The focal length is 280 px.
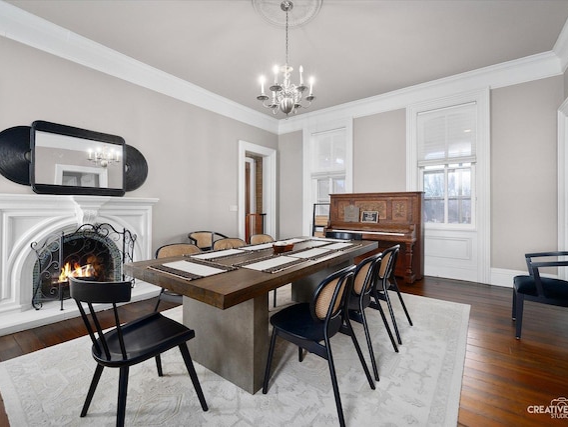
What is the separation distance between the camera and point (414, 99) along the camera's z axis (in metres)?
4.59

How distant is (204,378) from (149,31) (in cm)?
347

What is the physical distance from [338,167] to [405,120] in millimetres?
1448

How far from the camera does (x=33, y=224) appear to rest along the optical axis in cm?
283

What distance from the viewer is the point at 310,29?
3028 mm

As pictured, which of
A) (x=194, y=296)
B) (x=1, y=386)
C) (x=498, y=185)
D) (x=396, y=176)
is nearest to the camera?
(x=194, y=296)

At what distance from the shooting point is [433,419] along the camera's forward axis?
152cm

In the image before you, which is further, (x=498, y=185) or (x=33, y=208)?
(x=498, y=185)

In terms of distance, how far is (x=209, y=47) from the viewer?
338cm

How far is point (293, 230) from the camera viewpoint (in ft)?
20.0

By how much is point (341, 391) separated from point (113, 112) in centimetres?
392

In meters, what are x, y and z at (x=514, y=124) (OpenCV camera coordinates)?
(3.23, -1.24, 3.86)

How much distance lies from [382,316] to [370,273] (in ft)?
1.65

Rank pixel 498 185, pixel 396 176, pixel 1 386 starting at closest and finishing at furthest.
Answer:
pixel 1 386
pixel 498 185
pixel 396 176

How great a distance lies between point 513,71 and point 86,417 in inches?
226

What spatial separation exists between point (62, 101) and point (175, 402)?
3332 mm

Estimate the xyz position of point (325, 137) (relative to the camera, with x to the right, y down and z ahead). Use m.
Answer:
(0.86, -1.57, 5.71)

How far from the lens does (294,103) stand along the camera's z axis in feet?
9.10

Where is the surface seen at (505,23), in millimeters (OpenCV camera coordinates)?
(2357, -2018, 2933)

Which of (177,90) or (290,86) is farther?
(177,90)

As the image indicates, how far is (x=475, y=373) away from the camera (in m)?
1.93

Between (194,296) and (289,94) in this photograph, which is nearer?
(194,296)

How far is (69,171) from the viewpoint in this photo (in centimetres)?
312
